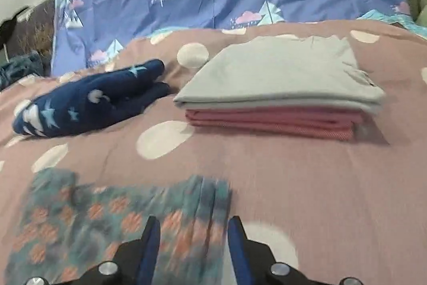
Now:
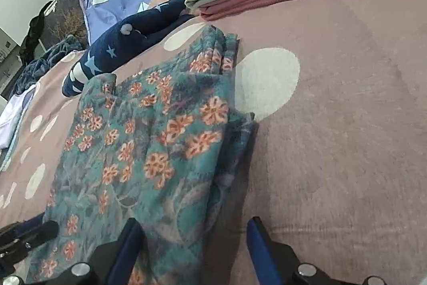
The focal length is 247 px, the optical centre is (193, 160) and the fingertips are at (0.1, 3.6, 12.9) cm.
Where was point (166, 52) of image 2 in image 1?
[138, 158]
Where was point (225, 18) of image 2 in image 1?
[216, 136]
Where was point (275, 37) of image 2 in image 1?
[276, 209]
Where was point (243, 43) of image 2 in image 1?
[237, 199]
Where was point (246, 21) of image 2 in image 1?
[241, 157]
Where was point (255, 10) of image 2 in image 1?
[252, 139]
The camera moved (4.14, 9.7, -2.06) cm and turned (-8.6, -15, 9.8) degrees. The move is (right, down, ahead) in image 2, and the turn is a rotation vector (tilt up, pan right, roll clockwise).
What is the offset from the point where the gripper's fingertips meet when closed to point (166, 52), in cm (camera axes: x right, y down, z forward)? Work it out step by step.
Match in image 1: (138, 158)
Lens distortion: too large to triangulate
Depth ≈ 28.4 cm
Right of the camera ≈ -3.3 cm
Down from the camera ≈ -13.3 cm
From the fingertips = (right, down, depth) - fingertips = (-3.3, -13.3, 28.4) - (0.1, 3.6, 12.9) = (-3.4, -16.9, 15.5) cm
Between the fingers? no
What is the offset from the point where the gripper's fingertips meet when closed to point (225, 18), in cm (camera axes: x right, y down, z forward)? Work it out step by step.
Match in image 1: (216, 136)
Lens distortion: too large to triangulate
Depth ≈ 25.8 cm
Right of the camera ≈ 3.9 cm
Down from the camera ≈ -16.9 cm
From the fingertips = (right, down, depth) - fingertips = (3.9, -16.9, 25.8) - (0.1, 3.6, 12.9) = (3.8, -20.5, 12.9) cm
Between the fingers? no
